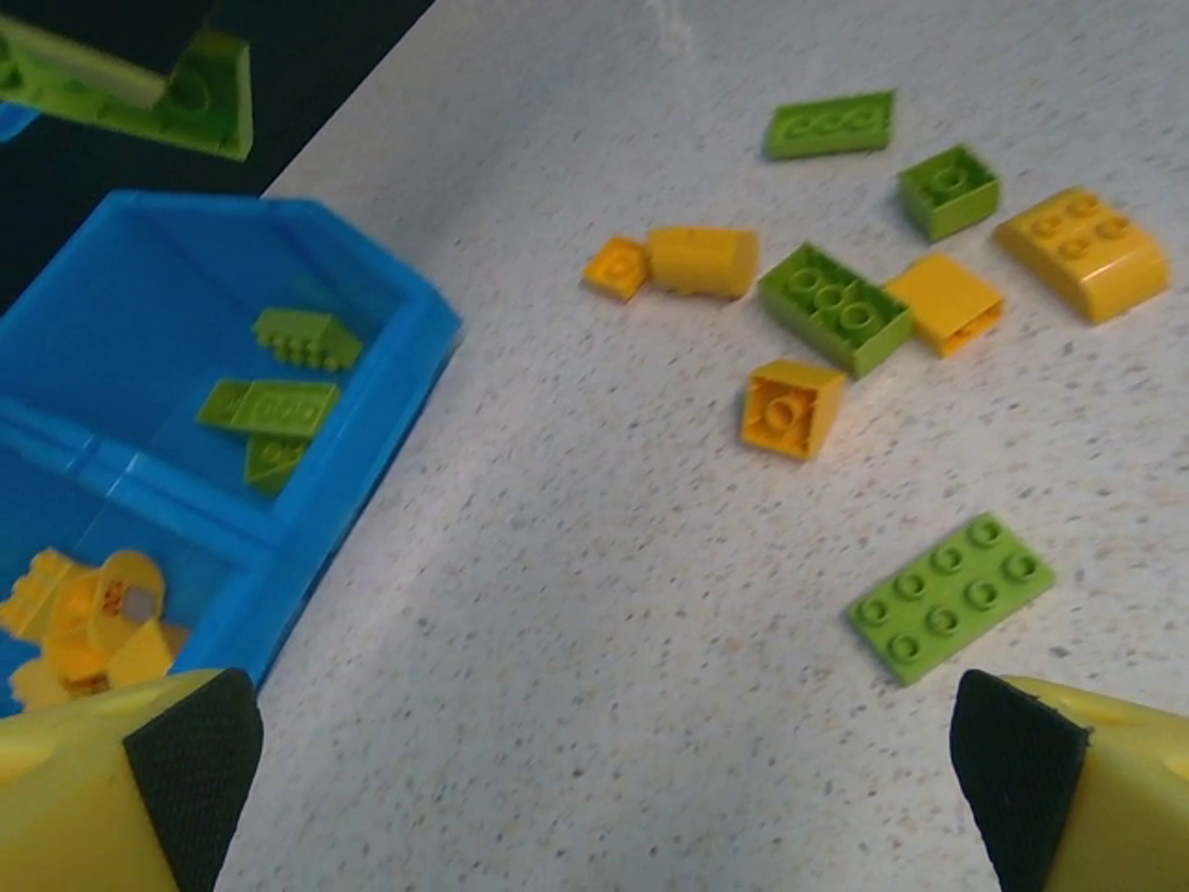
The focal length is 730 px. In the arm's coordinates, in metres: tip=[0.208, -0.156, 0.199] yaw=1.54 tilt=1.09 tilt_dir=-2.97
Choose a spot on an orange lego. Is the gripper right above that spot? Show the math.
Orange lego: pixel (1087, 251)
Where the gripper would land: (805, 837)
Error right in the image ≈ 0.141 m
Error up in the image ≈ 0.200 m
Image right, in the arm's axes = (cos(yaw), sin(yaw)) = (cos(1.54), sin(1.54)) = (0.031, 1.000)
Image up, in the arm's axes = (-sin(yaw), cos(yaw)) = (-1.000, 0.031)
Move = error right · image right + error up · image up = 0.141 · (0.031, 1.000) + 0.200 · (-1.000, 0.031) = (-0.196, 0.147) m
Target = tip + move = (0.208, -0.156) + (-0.196, 0.147) = (0.012, -0.009) m
Length of the move = √((-0.196)² + 0.147²) = 0.245 m
Lined up (within 0.02 m)? 0.245 ≥ 0.02, so no
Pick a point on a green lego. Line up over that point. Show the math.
Green lego: pixel (922, 614)
Where the gripper would land: (805, 837)
Error right in the image ≈ 0.051 m
Error up in the image ≈ 0.068 m
Image right, in the arm's axes = (cos(yaw), sin(yaw)) = (cos(1.54), sin(1.54)) = (0.031, 1.000)
Image up, in the arm's axes = (-sin(yaw), cos(yaw)) = (-1.000, 0.031)
Move = error right · image right + error up · image up = 0.051 · (0.031, 1.000) + 0.068 · (-1.000, 0.031) = (-0.066, 0.053) m
Target = tip + move = (0.208, -0.156) + (-0.066, 0.053) = (0.142, -0.103) m
Length of the move = √((-0.066)² + 0.053²) = 0.085 m
Lined up before the move (within 0.02 m)? 0.085 ≥ 0.02, so no
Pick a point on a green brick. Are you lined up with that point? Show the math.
Green brick: pixel (952, 190)
Where the gripper would land: (805, 837)
Error right in the image ≈ 0.104 m
Error up in the image ≈ 0.253 m
Image right, in the arm's axes = (cos(yaw), sin(yaw)) = (cos(1.54), sin(1.54)) = (0.031, 1.000)
Image up, in the arm's axes = (-sin(yaw), cos(yaw)) = (-1.000, 0.031)
Move = error right · image right + error up · image up = 0.104 · (0.031, 1.000) + 0.253 · (-1.000, 0.031) = (-0.250, 0.112) m
Target = tip + move = (0.208, -0.156) + (-0.250, 0.112) = (-0.042, -0.044) m
Length of the move = √((-0.250)² + 0.112²) = 0.274 m
Lined up (within 0.02 m)? 0.274 ≥ 0.02, so no
